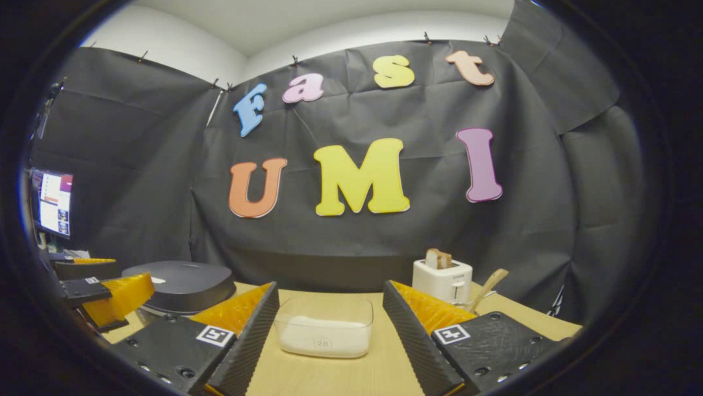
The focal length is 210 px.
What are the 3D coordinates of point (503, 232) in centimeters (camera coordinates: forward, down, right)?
(65.5, 13.7, 58.5)

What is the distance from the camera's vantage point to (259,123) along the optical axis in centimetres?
105.5

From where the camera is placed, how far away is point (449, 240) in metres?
0.714

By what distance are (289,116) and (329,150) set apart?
0.358m

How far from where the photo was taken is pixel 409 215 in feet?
2.472

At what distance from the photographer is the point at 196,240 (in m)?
0.984

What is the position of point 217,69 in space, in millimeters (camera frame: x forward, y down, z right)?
(1422, -1481, -1251)

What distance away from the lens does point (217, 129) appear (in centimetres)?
110.0

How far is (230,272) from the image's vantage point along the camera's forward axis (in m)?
0.368

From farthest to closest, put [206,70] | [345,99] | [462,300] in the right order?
[206,70]
[345,99]
[462,300]

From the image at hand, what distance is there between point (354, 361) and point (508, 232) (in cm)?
71.9

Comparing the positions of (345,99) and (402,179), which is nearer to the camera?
(402,179)

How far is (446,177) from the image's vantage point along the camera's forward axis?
0.730 m

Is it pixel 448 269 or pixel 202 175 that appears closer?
pixel 448 269

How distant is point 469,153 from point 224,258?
4.219 feet

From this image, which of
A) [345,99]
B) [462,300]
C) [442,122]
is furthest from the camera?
[345,99]

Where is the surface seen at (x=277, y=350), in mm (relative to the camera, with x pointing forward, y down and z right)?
(318, 363, -145)

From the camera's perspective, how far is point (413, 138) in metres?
0.799

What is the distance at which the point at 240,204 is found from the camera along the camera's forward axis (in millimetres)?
969

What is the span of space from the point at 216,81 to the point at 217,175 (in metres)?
0.842

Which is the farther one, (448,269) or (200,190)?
(200,190)

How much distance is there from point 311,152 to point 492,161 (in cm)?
76.0

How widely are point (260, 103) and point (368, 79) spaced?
0.631m
